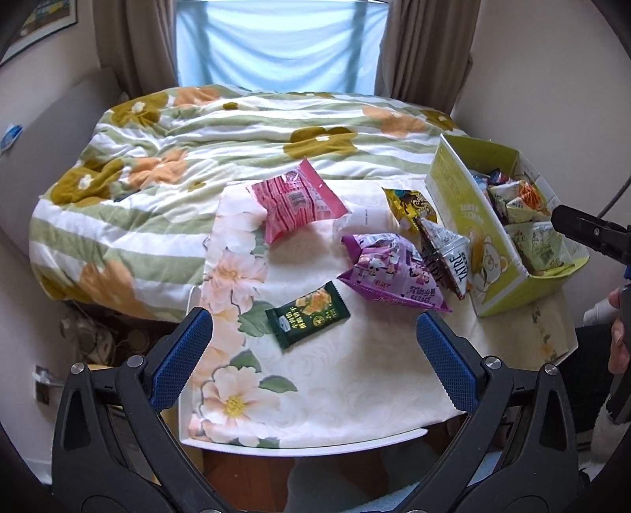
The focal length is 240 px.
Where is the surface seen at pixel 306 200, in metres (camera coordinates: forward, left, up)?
(0.336, 0.012, 0.056)

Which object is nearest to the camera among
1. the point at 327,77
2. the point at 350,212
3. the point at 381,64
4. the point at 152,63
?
the point at 350,212

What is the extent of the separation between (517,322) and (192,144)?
3.679 feet

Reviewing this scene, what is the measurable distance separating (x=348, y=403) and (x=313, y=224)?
0.876ft

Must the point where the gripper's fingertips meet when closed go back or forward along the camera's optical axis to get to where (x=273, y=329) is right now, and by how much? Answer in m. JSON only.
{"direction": "forward", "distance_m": 0.154}

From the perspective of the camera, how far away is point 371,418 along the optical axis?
224mm

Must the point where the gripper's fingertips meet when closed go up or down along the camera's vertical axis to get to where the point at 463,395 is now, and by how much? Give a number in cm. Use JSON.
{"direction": "down", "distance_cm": 2.0}

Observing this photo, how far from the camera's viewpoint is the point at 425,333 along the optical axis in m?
0.101

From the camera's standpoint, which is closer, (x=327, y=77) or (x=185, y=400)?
(x=185, y=400)

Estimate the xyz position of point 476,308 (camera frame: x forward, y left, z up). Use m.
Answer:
(0.306, -0.248, -0.105)

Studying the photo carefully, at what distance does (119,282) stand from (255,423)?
1.885ft

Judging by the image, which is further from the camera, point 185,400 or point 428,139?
point 428,139

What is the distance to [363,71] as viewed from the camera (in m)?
1.277

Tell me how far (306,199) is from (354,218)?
0.077 metres

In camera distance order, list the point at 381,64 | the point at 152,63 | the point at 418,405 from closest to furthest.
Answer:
the point at 418,405, the point at 152,63, the point at 381,64

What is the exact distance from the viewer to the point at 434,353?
0.291 ft

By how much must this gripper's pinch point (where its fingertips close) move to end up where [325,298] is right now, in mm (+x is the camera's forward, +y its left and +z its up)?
(180, -13, -40)

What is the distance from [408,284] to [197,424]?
0.295 m

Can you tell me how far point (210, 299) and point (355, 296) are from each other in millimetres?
197

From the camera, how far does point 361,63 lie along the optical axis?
1.228 metres

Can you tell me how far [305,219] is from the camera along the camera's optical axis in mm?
366

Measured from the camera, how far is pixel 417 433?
201mm

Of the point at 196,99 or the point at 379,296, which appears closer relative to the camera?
the point at 379,296

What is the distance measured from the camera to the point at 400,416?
223mm

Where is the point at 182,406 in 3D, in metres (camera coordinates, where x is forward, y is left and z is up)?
(0.201, 0.153, -0.191)

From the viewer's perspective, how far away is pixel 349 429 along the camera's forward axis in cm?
21.5

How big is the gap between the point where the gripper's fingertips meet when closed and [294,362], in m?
0.175
